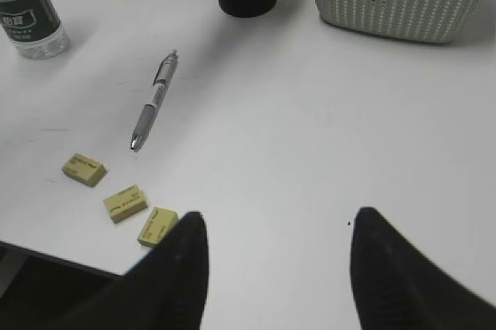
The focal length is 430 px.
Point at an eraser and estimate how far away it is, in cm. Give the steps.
Pixel: (125, 203)
Edges: (120, 192), (131, 214)
Size in pixels = sqrt((131 - 120)^2 + (214 - 192)^2) = 25 px
Physical size ≈ 2.2 cm
Distance = focal length * physical size / size in pixels = 430 * 2.2 / 25 = 37.8 cm
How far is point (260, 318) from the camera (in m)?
0.318
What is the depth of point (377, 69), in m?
0.467
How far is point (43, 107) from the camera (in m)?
0.450
